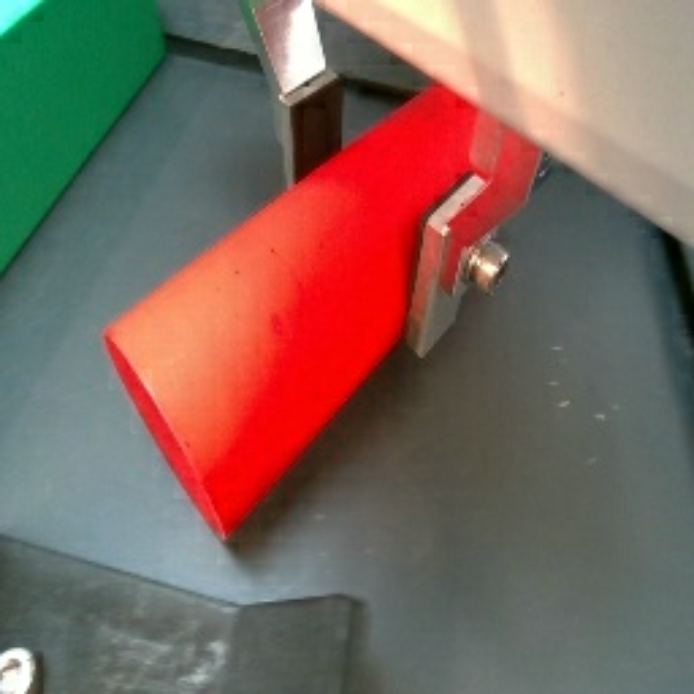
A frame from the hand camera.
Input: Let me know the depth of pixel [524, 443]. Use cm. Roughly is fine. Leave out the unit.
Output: 14
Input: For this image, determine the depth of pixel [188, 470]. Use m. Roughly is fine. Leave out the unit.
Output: 0.10
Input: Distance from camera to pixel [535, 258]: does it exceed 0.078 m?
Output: yes
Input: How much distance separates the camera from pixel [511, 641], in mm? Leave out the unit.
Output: 114
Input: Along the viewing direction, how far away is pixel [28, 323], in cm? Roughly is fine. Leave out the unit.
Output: 15
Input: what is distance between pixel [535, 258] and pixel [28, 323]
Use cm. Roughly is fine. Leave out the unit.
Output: 20
